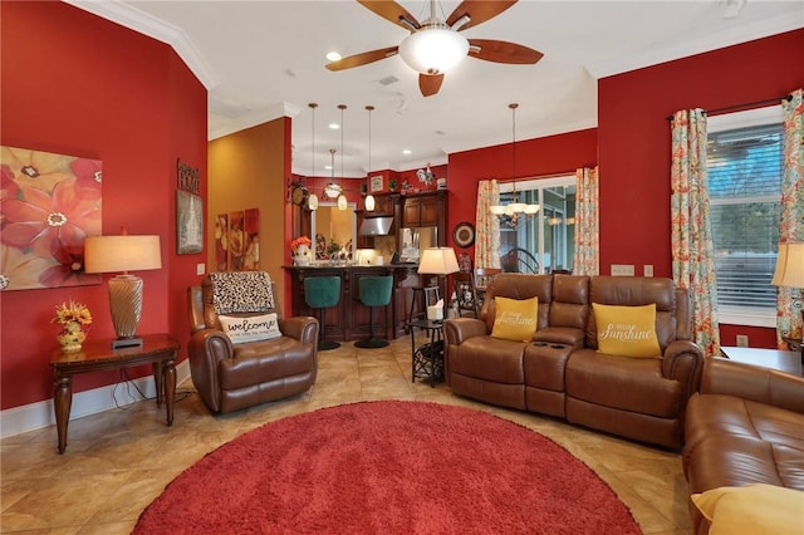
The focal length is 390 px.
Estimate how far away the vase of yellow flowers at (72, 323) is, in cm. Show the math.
Edges: (72, 300), (72, 352)
True span ≈ 36.0 cm
Apparent span = 352 − 300 = 52 px
Depth = focal length × true span / apparent span = 390 × 36.0 / 52 = 270.0 cm
